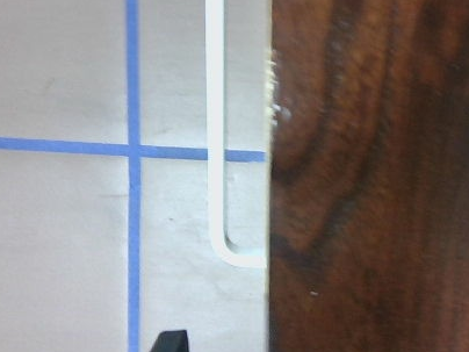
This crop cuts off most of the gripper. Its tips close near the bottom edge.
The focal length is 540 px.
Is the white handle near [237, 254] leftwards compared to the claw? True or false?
True
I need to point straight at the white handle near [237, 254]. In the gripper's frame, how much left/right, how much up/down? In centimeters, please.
Left: 8 centimeters, down: 7 centimeters
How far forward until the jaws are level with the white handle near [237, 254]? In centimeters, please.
30 centimeters
